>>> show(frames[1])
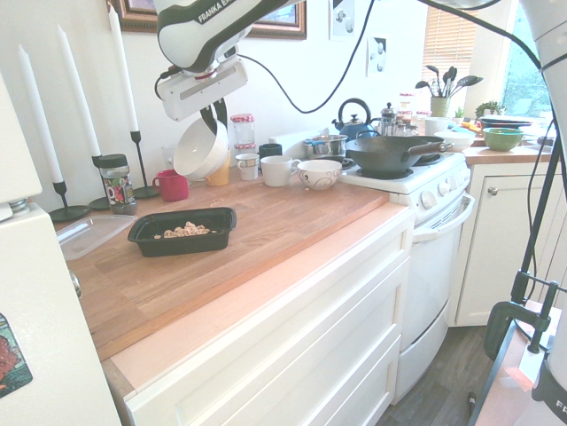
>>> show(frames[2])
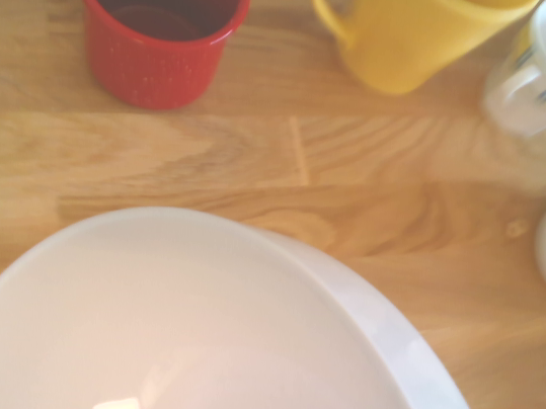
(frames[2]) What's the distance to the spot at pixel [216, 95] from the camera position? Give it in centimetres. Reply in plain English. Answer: Roughly 39.2cm from the viewpoint.
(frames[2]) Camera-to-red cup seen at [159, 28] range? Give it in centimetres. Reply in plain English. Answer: I'd estimate 38.9cm.
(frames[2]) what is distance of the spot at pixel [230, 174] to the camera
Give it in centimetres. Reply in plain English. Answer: 37.5cm.
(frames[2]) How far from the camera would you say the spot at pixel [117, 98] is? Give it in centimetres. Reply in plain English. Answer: 37.2cm, roughly.
